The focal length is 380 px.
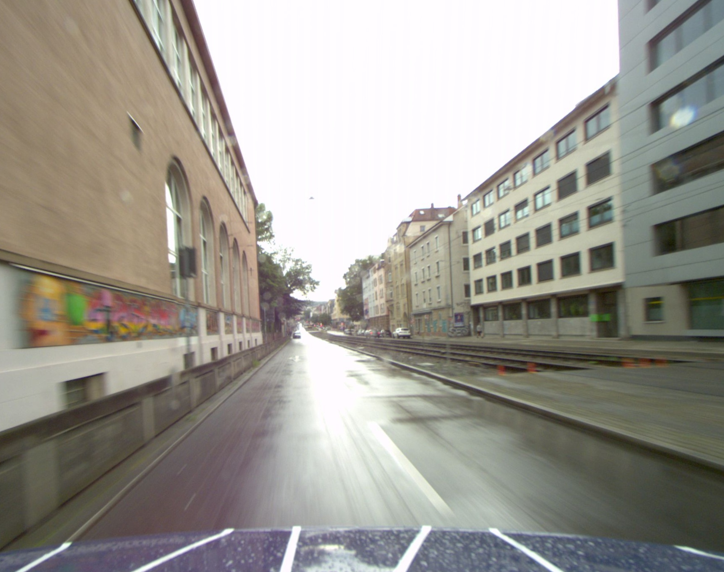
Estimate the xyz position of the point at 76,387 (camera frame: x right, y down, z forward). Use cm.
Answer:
(-540, 187, 628)

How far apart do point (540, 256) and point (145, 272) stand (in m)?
33.8

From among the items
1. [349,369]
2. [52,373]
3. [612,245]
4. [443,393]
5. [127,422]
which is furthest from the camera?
[612,245]

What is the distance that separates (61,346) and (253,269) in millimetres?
29471

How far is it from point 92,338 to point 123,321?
136 cm

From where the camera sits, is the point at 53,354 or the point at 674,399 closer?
the point at 53,354

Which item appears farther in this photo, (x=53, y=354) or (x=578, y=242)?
(x=578, y=242)

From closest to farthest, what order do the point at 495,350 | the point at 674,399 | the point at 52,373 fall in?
the point at 52,373, the point at 674,399, the point at 495,350

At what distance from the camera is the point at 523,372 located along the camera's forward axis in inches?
429

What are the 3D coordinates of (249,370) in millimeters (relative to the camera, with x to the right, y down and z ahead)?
(-4515, 3340, 14403)

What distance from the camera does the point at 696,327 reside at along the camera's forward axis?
913 inches

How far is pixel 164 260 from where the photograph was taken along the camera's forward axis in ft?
37.4

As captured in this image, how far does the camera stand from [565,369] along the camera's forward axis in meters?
11.4

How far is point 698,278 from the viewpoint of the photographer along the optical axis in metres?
21.6

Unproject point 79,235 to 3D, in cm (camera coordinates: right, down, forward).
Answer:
(-549, -100, 678)

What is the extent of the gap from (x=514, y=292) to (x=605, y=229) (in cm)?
1169

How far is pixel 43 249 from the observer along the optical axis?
18.8ft

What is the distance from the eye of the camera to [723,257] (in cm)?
1927

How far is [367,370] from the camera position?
1276 centimetres

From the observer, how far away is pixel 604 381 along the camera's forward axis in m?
8.98

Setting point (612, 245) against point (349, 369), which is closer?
point (349, 369)

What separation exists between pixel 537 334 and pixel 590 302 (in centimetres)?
641

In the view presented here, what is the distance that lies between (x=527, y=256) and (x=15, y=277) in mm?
38846
